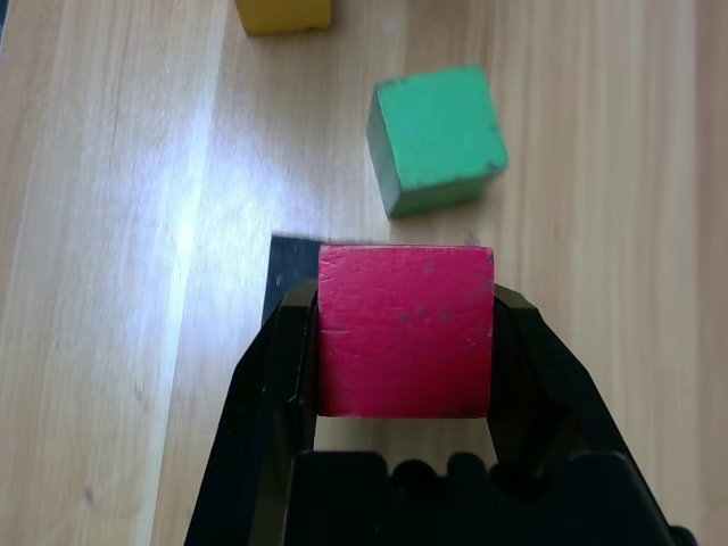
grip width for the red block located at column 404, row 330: 4.0 centimetres
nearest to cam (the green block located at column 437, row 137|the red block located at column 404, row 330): the red block
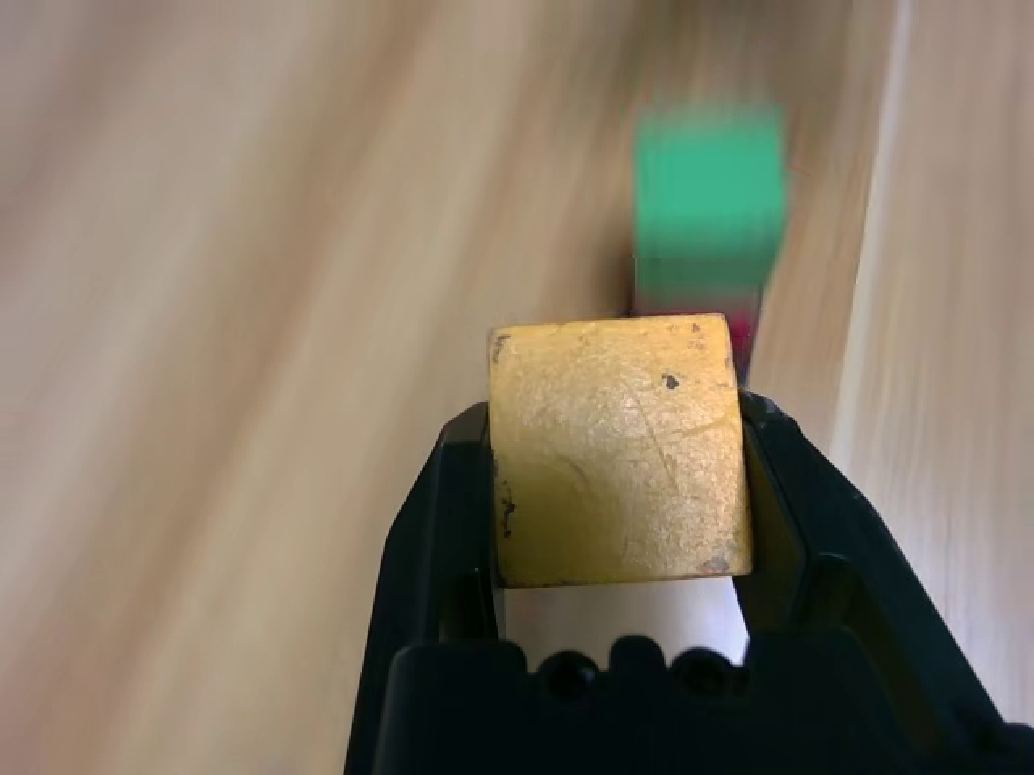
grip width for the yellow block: 3.9 centimetres
